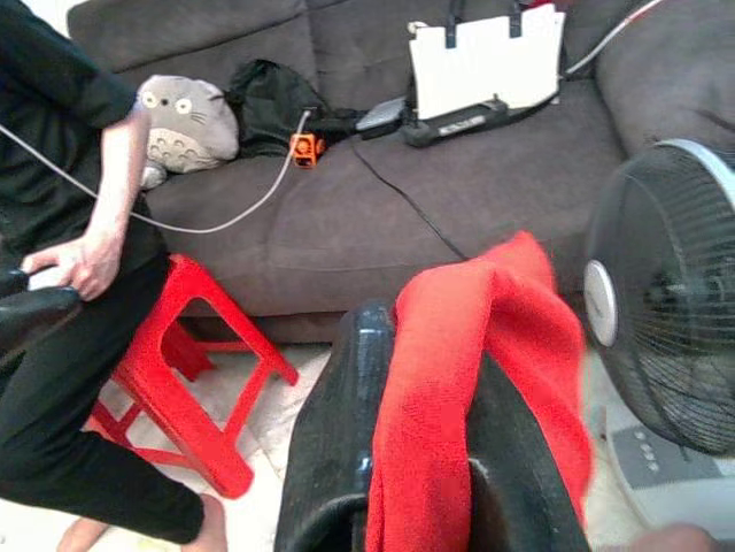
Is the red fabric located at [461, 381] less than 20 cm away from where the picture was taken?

yes

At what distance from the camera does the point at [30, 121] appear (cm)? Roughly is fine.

~71 cm

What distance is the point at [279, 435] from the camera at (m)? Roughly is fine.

~1.07 m

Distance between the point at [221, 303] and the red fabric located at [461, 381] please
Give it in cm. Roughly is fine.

~98 cm

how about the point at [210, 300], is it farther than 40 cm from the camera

yes

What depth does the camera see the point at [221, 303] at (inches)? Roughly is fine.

~39 in

